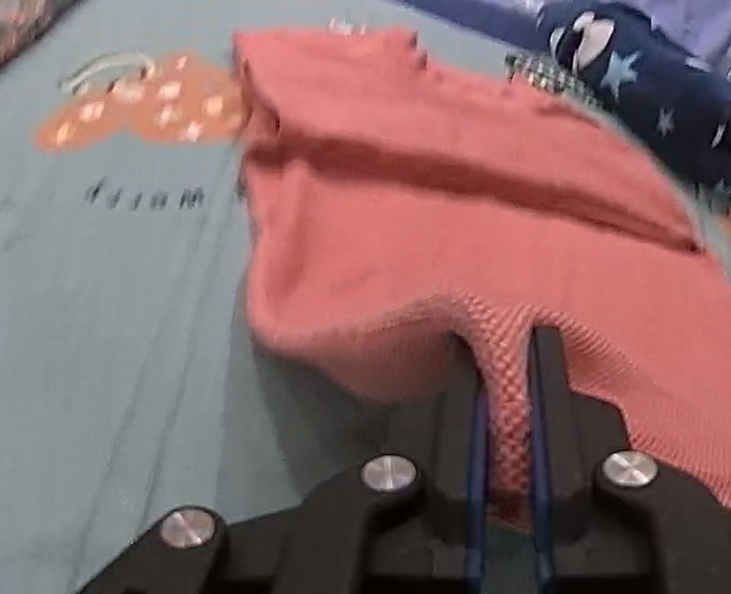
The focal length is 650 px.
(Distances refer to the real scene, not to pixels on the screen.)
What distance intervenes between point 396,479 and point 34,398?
21.6 centimetres

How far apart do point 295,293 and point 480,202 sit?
0.541 ft

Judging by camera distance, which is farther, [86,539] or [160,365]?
[160,365]

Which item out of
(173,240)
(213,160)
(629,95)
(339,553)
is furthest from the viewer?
(629,95)

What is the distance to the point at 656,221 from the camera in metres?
0.472

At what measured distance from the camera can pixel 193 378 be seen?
262 millimetres

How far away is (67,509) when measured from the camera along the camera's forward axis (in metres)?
0.213

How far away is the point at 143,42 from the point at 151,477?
368mm

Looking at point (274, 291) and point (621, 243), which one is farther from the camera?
point (621, 243)

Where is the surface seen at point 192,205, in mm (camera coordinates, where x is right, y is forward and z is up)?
(-93, 333, 45)

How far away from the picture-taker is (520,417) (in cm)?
10.1

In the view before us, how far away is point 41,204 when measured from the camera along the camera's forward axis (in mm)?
328

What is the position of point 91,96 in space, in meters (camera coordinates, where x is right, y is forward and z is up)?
(-0.200, 0.414, 0.130)

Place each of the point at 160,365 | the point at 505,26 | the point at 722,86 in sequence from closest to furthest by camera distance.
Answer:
1. the point at 160,365
2. the point at 722,86
3. the point at 505,26

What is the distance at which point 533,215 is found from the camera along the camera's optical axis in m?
0.415

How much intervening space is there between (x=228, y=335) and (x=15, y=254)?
128 millimetres

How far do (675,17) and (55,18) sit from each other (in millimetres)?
1150

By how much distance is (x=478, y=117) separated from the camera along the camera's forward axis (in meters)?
0.481

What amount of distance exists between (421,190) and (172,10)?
0.298m

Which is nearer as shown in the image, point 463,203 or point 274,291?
point 274,291

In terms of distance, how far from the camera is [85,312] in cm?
27.9

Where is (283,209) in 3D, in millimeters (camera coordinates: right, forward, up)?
(-42, 325, 43)

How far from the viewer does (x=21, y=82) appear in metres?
0.426
